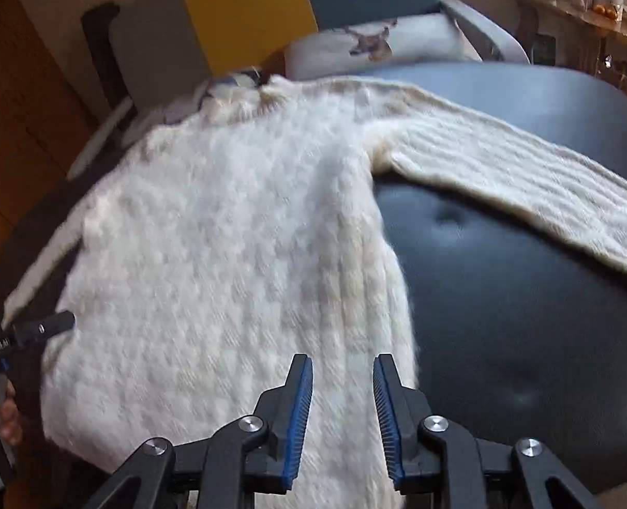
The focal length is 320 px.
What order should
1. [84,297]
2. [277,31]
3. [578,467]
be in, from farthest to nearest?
[277,31]
[84,297]
[578,467]

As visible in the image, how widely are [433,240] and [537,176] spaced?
127mm

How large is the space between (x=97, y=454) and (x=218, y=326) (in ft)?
0.592

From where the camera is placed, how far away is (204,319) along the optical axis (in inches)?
9.71

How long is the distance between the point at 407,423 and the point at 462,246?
0.609ft

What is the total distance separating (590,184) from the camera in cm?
21.0

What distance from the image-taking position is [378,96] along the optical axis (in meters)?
0.358

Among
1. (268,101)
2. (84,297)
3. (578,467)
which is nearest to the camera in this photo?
(578,467)

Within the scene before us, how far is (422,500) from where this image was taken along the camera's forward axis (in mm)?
136

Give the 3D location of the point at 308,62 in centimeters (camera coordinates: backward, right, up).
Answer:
(-71.6, -2.3, 49.7)

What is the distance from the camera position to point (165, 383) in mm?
225

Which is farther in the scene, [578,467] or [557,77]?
[557,77]

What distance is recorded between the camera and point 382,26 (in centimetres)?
67.5

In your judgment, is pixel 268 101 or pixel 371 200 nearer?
pixel 371 200

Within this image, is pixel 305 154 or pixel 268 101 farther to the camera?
pixel 268 101

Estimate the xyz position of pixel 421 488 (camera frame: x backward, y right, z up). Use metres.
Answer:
(-0.060, 0.026, -0.058)

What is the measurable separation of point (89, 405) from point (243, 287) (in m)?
0.205

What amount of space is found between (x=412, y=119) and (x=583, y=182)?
198 millimetres

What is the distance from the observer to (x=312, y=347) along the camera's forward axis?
8.05 inches

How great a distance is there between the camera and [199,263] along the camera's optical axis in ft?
0.932

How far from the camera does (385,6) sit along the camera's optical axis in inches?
28.19

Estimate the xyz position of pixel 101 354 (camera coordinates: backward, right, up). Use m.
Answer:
(-0.260, -0.220, -0.096)

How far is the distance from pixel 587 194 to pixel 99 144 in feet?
4.022
